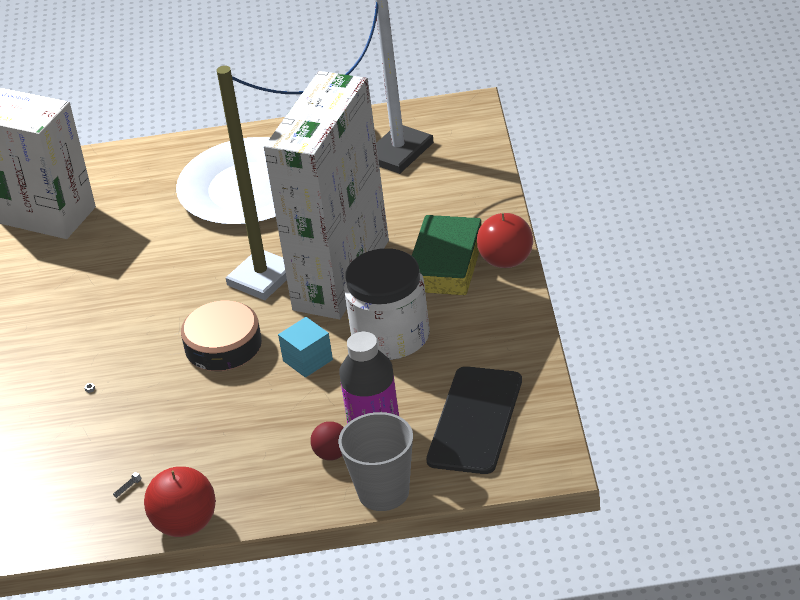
[request] How far away from the viewer does the box near column 326, row 190 sit? Round it.
[reply] That's 7 feet.
[request] Find the distance between the spot at pixel column 89, row 134 and the camera. Round it.
[reply] The depth is 12 feet.
[request] Can you tell how far the can near column 221, row 335 is from the camera? Round it.
[reply] About 7 feet from the camera.
[request] Where along the depth axis is the phone near column 474, row 420, counting from the camera? Round it.
[reply] The depth is 7 feet.
[request] Give me the depth of the jar near column 388, row 301. Round it.
[reply] It's about 7 feet away.
[request] At what distance from the camera does the spot at pixel column 349, row 423 appear? Round it.
[reply] Maybe 6 feet.
